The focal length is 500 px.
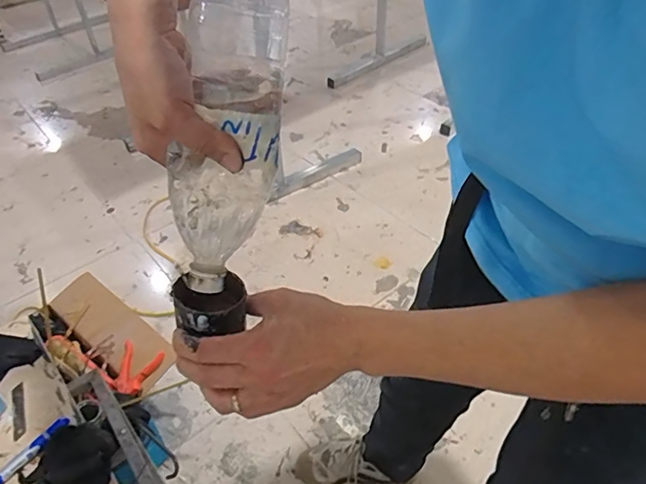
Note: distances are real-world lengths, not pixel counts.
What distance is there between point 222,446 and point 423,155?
58.32 inches

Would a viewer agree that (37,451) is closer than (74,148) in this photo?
Yes

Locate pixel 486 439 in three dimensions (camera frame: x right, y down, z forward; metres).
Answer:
(0.390, 0.474, 1.230)

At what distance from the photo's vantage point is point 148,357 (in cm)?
110.9

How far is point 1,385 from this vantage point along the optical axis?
793 millimetres

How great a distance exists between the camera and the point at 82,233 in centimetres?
190.0

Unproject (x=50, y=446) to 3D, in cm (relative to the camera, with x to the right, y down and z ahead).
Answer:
(-38.7, 29.0, 69.6)

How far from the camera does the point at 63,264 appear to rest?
1774 mm

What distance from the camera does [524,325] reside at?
0.345 m

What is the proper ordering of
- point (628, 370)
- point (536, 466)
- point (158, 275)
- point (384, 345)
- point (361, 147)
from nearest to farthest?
point (628, 370) → point (384, 345) → point (536, 466) → point (158, 275) → point (361, 147)

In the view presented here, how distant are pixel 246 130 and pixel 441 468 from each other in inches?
42.55

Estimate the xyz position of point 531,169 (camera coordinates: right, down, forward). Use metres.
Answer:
(0.123, -0.044, 0.299)

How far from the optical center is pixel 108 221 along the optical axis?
1943 mm

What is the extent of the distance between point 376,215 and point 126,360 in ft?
3.551

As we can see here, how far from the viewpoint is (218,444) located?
1.266m

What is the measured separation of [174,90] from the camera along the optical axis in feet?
1.145

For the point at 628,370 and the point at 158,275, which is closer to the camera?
the point at 628,370

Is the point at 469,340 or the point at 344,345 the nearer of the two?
the point at 469,340

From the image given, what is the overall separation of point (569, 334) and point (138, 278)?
5.203 feet

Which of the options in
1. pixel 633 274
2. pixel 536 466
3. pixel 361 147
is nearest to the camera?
pixel 633 274

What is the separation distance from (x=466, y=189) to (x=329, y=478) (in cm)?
85.0

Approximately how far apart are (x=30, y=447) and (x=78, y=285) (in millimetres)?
660

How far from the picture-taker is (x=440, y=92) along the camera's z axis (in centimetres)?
262.8
